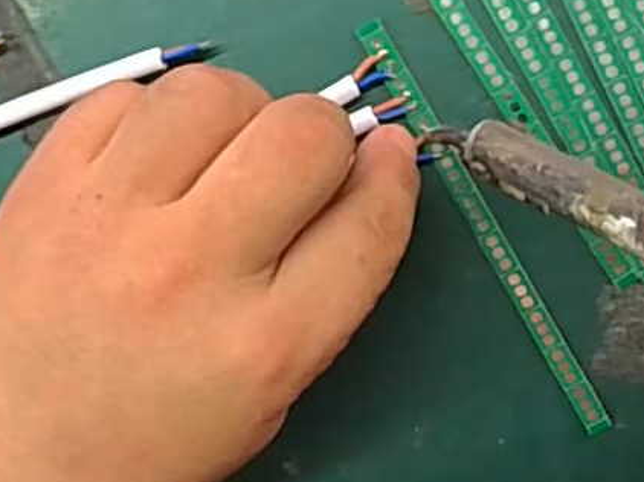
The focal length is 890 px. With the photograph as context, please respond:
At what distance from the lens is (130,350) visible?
0.640 ft

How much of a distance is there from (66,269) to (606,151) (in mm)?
144

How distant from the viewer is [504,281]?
9.94 inches

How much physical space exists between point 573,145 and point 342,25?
7.3 cm

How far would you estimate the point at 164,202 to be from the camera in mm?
196

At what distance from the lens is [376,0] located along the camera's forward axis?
0.809 ft

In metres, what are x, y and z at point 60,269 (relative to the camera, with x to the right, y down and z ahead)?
(-0.053, 0.006, 0.199)

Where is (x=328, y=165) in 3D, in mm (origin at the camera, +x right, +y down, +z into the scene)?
(2, -17, 197)

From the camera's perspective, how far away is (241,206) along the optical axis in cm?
19.1

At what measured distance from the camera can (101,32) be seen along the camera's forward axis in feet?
0.85

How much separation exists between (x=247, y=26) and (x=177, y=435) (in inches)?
4.50

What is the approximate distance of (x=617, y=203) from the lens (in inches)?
7.32

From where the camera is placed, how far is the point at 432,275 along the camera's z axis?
25.8 centimetres

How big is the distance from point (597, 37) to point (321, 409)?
134mm

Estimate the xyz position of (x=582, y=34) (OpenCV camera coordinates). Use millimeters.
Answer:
(73, -58, 240)

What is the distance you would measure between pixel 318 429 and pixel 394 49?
0.11 meters

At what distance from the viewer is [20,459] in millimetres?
212

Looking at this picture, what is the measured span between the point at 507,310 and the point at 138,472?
109 millimetres
